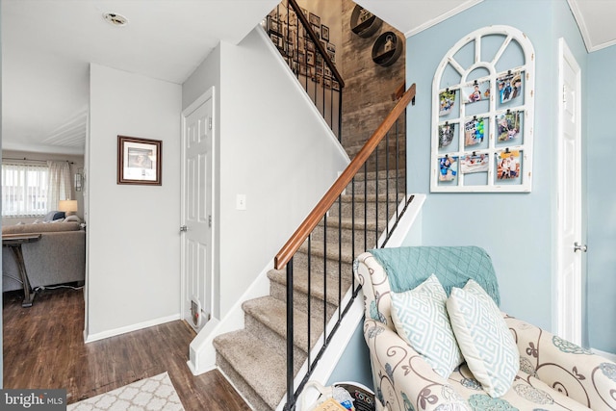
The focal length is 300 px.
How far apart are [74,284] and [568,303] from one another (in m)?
5.46

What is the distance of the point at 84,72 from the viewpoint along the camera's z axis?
2.87 meters

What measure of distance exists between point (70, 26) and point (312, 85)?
2.24 m

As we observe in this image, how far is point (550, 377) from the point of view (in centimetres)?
126

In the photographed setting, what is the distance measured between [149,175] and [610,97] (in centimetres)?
380

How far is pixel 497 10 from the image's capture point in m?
1.68

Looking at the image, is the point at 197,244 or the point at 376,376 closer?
the point at 376,376

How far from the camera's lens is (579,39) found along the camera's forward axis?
2.04 meters

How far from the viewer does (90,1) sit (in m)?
1.83

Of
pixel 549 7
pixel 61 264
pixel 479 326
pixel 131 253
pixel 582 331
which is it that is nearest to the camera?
pixel 479 326

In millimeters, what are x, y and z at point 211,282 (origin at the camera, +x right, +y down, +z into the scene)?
(-764, 608, 2404)

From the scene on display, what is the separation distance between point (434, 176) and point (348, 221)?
0.78 m

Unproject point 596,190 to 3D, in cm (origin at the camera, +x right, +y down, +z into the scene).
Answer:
(214, -11, 226)

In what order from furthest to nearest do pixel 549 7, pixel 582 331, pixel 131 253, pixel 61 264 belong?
pixel 61 264, pixel 131 253, pixel 582 331, pixel 549 7

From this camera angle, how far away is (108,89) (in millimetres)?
2674

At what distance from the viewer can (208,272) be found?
246 cm

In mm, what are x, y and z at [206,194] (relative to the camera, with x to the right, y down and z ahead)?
(-835, -87, 2504)

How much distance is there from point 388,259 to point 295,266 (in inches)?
45.8

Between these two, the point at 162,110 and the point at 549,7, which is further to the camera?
the point at 162,110

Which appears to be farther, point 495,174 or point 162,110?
point 162,110

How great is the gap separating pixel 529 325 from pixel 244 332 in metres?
1.78

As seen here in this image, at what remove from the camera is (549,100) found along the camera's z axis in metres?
1.54

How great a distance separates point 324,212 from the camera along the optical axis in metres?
1.50
